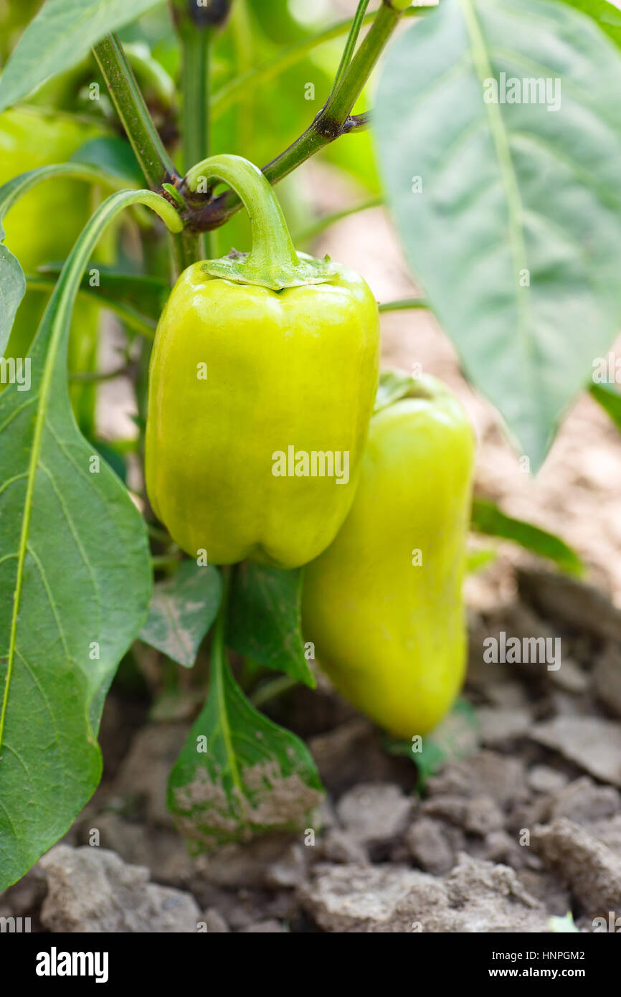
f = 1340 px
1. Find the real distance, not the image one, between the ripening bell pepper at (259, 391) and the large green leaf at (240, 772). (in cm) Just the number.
14.8
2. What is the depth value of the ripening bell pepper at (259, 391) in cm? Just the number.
36.3
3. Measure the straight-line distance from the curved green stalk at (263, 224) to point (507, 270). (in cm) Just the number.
10.0
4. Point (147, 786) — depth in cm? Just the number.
48.5
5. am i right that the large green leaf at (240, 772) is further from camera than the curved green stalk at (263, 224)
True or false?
true
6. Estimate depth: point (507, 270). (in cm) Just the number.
29.2
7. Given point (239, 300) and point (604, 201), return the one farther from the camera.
point (239, 300)
